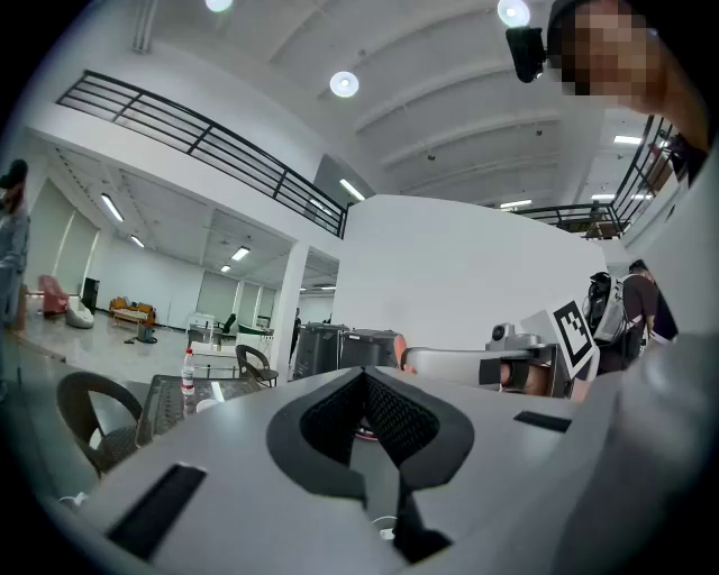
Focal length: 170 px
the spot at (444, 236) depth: 83.9 in
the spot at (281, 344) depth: 87.9 in
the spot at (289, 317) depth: 93.5 in
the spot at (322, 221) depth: 133.5 in
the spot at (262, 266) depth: 188.5 in
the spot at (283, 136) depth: 96.4 in
